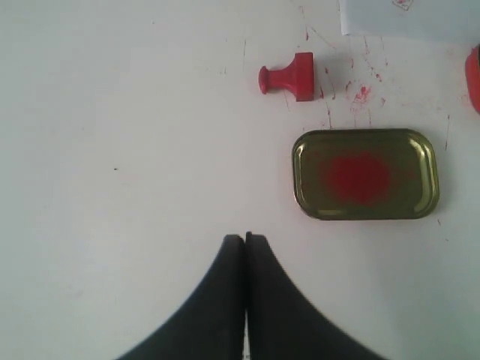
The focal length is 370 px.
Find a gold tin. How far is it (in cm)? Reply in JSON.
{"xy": [373, 174], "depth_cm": 35.1}
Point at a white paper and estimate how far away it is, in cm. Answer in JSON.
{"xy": [444, 20], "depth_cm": 39.1}
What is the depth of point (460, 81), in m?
0.38
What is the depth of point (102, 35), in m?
0.38
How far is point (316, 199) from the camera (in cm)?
34.2
